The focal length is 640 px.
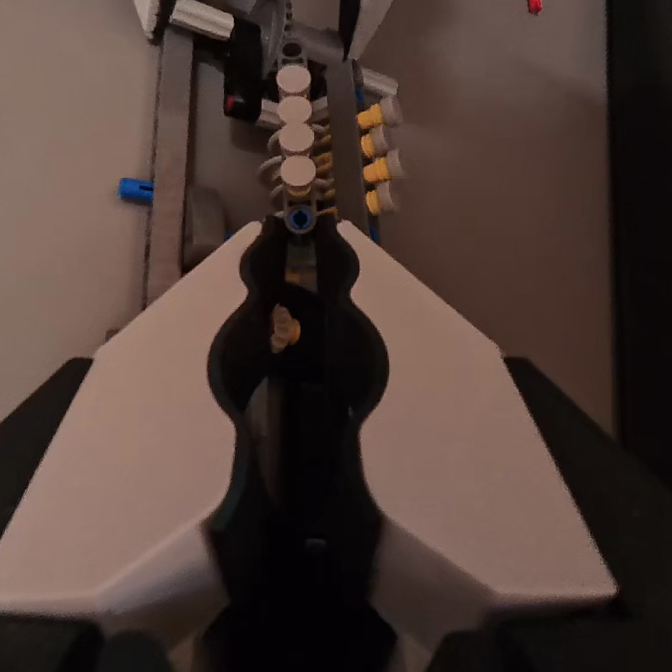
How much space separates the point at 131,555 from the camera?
0.224 ft

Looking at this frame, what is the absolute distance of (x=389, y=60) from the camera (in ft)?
0.727

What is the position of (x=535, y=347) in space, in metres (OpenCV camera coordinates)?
(0.070, 0.003, 0.232)

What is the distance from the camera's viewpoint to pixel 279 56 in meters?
0.161

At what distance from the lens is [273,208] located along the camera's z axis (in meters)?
0.182

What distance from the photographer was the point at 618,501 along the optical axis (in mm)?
77

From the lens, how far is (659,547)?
0.073 metres

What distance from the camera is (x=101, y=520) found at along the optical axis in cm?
7.2

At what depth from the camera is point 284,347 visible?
6.16 inches

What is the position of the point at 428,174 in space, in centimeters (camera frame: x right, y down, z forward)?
(3.1, -5.6, 22.1)

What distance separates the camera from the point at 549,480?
0.079 meters

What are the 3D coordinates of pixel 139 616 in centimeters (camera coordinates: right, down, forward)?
(-2.0, 2.8, 6.5)
